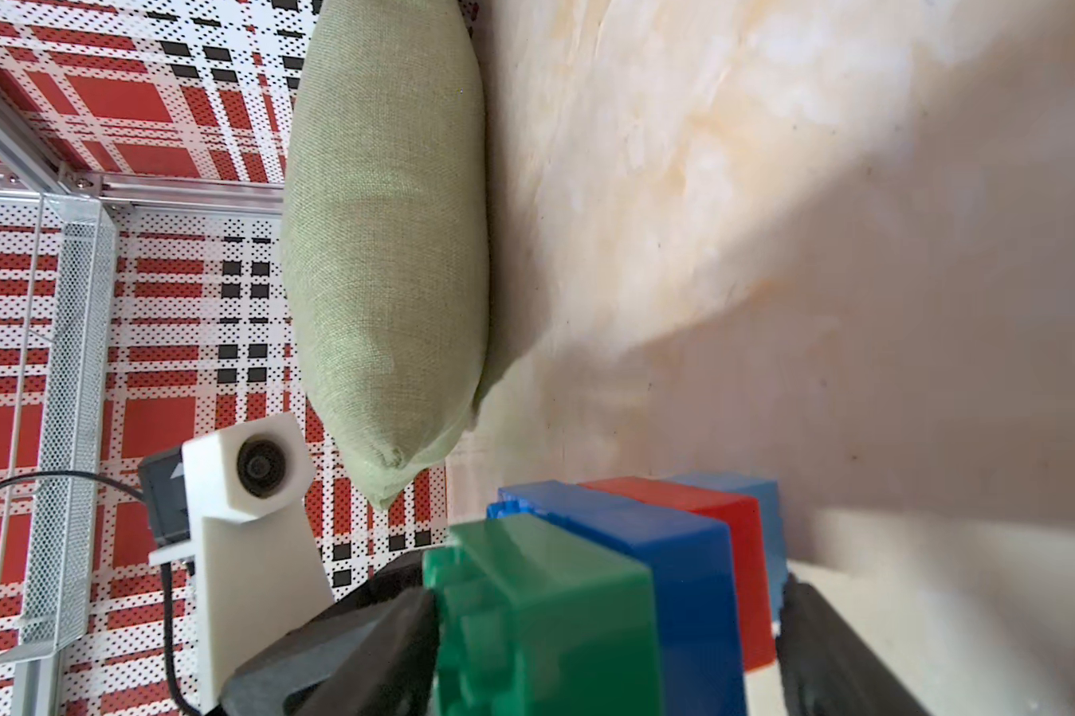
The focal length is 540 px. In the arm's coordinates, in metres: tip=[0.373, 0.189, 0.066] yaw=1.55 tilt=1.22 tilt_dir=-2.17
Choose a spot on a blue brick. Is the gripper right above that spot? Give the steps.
Blue brick: at (673, 541)
Going straight down, the gripper lands at: (748, 602)
Error right in the picture ≈ 0.012 m, after correcting for the viewing angle (in raw pixels, the point is left of the landing spot)
Error up in the picture ≈ 0.016 m
Picture right, in the arm's axes = (cos(yaw), sin(yaw)) = (cos(1.55), sin(1.55)) = (0.021, 1.000)
Picture up, in the arm's axes = (-sin(yaw), cos(yaw)) = (-1.000, 0.021)
Move = error right × picture right + error up × picture up = 0.012 × (0.021, 1.000) + 0.016 × (-1.000, 0.021) = (-0.016, 0.012) m
New position = tip + move = (0.373, 0.189) + (-0.016, 0.012) = (0.357, 0.201) m
Distance to move = √((-0.016)² + 0.012²) = 0.02000 m
Lined up (within 0.02 m)? 0.02000 ≥ 0.02, so no
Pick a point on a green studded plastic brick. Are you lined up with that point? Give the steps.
Green studded plastic brick: at (509, 710)
Going straight down, the gripper lands at: (748, 602)
Error right in the picture ≈ 0.021 m, after correcting for the viewing angle (in raw pixels, the point is left of the landing spot)
Error up in the picture ≈ 0.002 m
Picture right, in the arm's axes = (cos(yaw), sin(yaw)) = (cos(1.55), sin(1.55)) = (0.021, 1.000)
Picture up, in the arm's axes = (-sin(yaw), cos(yaw)) = (-1.000, 0.021)
Move = error right × picture right + error up × picture up = 0.021 × (0.021, 1.000) + 0.002 × (-1.000, 0.021) = (-0.002, 0.021) m
New position = tip + move = (0.373, 0.189) + (-0.002, 0.021) = (0.371, 0.210) m
Distance to move = √((-0.002)² + 0.021²) = 0.021 m
Lined up (within 0.02 m)? 0.021 ≥ 0.02, so no
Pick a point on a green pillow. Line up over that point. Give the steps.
Green pillow: at (386, 262)
Going straight down, the gripper lands at: (748, 602)
Error right in the picture ≈ -0.254 m
Error up in the picture ≈ 0.101 m
Picture right, in the arm's axes = (cos(yaw), sin(yaw)) = (cos(1.55), sin(1.55)) = (0.021, 1.000)
Picture up, in the arm's axes = (-sin(yaw), cos(yaw)) = (-1.000, 0.021)
Move = error right × picture right + error up × picture up = -0.254 × (0.021, 1.000) + 0.101 × (-1.000, 0.021) = (-0.106, -0.252) m
New position = tip + move = (0.373, 0.189) + (-0.106, -0.252) = (0.267, -0.063) m
Distance to move = √((-0.106)² + (-0.252)²) = 0.273 m
Lined up already (within 0.02 m)? 0.273 ≥ 0.02, so no
